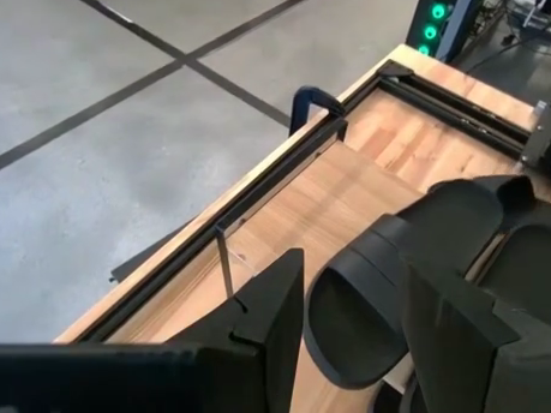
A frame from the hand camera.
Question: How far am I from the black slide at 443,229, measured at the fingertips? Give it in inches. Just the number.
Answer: 11.3

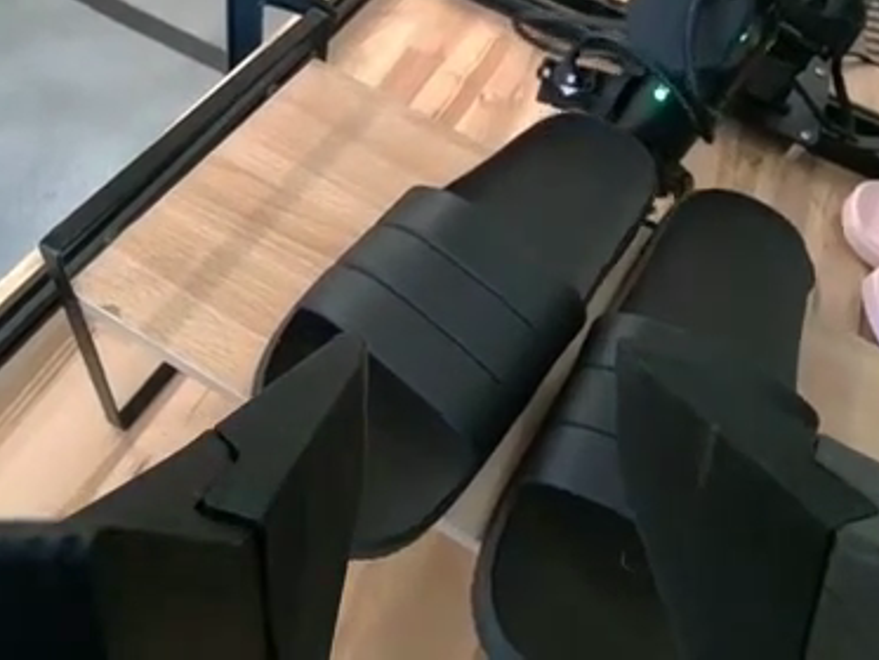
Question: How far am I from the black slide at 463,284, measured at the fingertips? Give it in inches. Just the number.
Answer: 7.4

